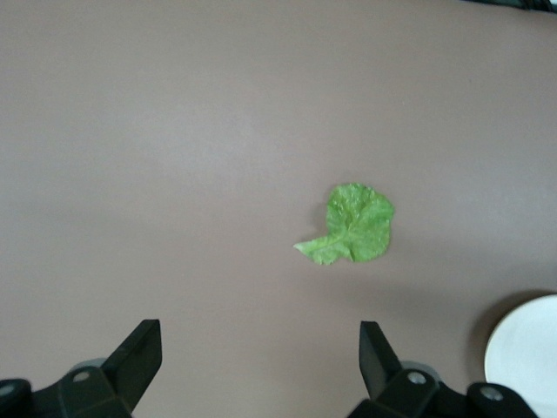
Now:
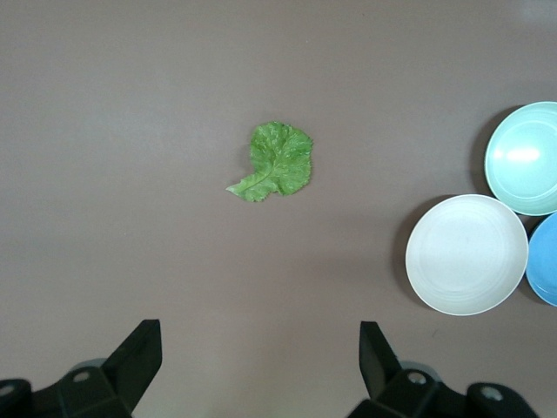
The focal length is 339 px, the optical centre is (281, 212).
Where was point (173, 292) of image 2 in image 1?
[221, 344]
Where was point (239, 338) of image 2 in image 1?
[283, 406]
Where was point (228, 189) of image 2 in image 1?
[296, 246]
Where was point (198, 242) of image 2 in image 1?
[256, 296]
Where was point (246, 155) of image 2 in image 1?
[321, 214]
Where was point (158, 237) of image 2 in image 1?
[216, 284]
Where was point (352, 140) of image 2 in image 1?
[438, 213]
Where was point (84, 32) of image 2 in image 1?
[177, 71]
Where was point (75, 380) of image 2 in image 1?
on the gripper
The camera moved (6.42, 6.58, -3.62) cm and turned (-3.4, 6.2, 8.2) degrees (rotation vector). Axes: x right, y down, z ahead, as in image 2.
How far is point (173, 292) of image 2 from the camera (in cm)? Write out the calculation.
In image 1: (221, 344)
Lens distortion: small
Without the rotation = (221, 344) rotated by (3.4, -6.2, -8.2) degrees = (202, 334)
Shift in y = 334 - 292 = 42 px
Pixels from centre = 334 - 212 = 122 px
Depth = (focal length * move down - pixels from centre * move ahead) / shift = (339 * 6.58 - 122 * (-3.62)) / 42 = (2230.62 - (-441.64)) / 42 = 2672.26 / 42 = 63.6 cm
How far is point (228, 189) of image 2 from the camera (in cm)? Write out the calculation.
In image 1: (296, 246)
Lens distortion: small
Without the rotation = (296, 246) rotated by (3.4, -6.2, -8.2) degrees = (263, 226)
Shift in y = 226 - 189 = 37 px
Pixels from centre = 226 - 212 = 14 px
Depth = (focal length * move down - pixels from centre * move ahead) / shift = (339 * 6.58 - 14 * (-3.62)) / 37 = (2230.62 - (-50.68)) / 37 = 2281.3 / 37 = 61.7 cm
